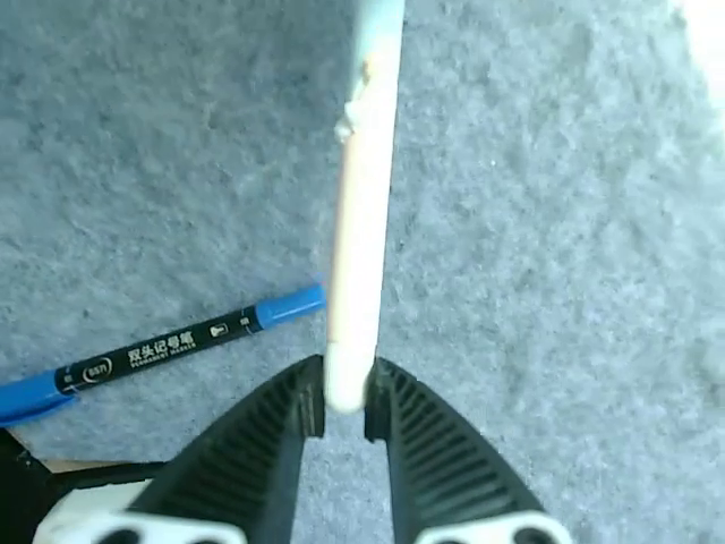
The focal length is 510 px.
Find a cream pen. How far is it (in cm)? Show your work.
Location: (363, 215)
Opposite edges: (337, 203), (387, 207)
Size in pixels = sqrt((387 - 337)**2 + (207 - 203)**2) = 50 px
Actual size ~ 1.2 cm
Depth = focal length * actual size / size in pixels = 510 * 1.2 / 50 = 12.2 cm
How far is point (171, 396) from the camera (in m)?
0.192
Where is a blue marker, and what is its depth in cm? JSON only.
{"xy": [171, 346], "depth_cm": 17.8}
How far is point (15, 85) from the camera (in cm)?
16.3
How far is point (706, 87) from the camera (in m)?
0.180
